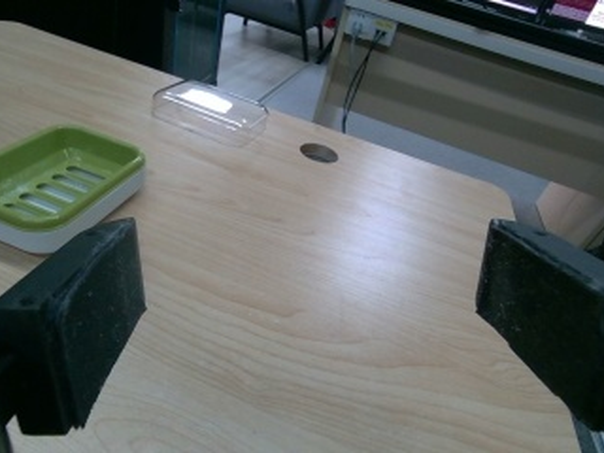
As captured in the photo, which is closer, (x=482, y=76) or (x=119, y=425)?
(x=119, y=425)

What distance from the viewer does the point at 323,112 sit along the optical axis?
62.44 inches

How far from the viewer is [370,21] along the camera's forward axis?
1.360 meters

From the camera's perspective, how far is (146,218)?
0.341 meters

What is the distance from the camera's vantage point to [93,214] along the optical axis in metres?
0.299

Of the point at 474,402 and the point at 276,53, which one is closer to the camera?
the point at 474,402

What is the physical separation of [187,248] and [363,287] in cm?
14.5

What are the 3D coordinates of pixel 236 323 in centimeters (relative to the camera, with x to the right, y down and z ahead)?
(-4.4, 6.6, 27.7)

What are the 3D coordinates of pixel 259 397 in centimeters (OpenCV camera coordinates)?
(-2.5, 10.0, 24.0)

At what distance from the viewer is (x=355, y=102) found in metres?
1.528

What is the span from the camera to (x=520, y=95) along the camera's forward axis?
1342 millimetres

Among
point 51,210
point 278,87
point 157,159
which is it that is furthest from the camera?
point 278,87

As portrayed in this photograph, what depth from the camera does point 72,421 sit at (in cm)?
6.5

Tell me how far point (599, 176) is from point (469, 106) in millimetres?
498

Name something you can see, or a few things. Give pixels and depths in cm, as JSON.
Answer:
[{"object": "lid", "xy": [212, 112], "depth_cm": 48.6}]

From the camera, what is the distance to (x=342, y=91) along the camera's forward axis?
4.985ft

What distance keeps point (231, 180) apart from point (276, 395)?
236 mm

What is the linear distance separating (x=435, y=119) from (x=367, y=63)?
12.28 inches
